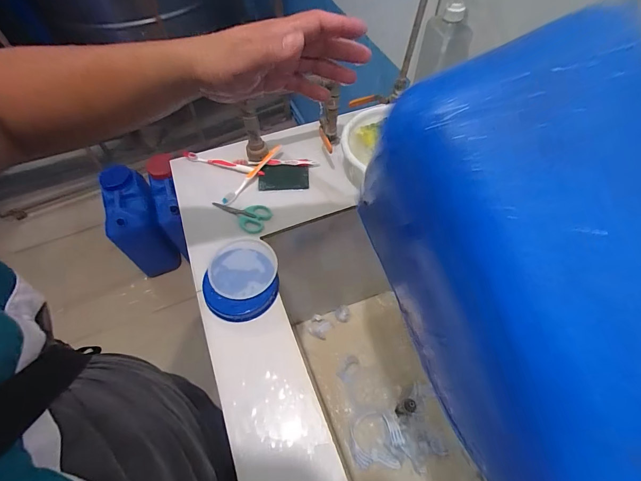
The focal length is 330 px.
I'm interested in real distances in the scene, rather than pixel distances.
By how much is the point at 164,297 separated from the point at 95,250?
437 mm

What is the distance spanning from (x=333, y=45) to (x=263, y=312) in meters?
0.391

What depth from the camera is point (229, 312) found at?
1.717ft

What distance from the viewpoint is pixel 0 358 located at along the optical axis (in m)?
0.235

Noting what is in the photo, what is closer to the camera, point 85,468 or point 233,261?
point 85,468

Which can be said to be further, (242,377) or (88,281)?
(88,281)

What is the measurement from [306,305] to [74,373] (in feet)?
2.114

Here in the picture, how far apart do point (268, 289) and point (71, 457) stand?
1.039 feet

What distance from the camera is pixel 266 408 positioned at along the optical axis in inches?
18.05

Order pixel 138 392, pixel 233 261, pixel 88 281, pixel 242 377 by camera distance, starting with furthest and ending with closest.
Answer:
pixel 88 281
pixel 233 261
pixel 242 377
pixel 138 392

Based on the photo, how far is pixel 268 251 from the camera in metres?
0.566

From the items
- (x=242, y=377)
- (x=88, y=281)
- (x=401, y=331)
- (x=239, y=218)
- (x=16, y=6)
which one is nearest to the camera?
(x=242, y=377)

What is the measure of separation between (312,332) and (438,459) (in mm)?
404

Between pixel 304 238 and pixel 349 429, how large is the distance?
1.574 ft

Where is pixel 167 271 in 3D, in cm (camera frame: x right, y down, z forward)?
(-71.5, 14.3, 154.1)

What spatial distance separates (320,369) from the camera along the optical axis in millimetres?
878

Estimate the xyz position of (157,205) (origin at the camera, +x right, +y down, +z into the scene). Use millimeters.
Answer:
(-651, -140, 1317)

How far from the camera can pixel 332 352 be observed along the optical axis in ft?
2.947

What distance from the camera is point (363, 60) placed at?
0.340 meters

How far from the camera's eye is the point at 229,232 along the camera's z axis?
0.624m

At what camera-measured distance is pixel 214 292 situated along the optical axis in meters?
0.531

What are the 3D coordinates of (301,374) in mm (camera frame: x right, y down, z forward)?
(-27, 190, 476)

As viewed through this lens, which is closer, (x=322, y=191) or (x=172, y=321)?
(x=322, y=191)
